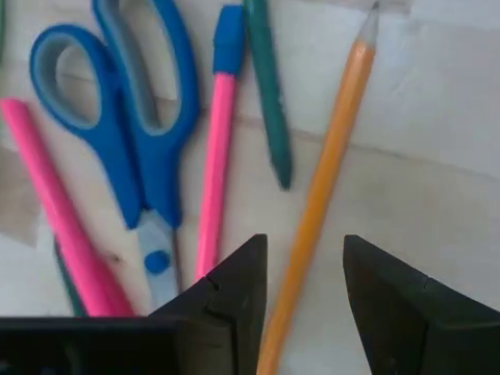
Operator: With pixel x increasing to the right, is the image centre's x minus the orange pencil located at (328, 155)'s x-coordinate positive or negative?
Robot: negative
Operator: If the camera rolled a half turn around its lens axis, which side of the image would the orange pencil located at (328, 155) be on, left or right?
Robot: left
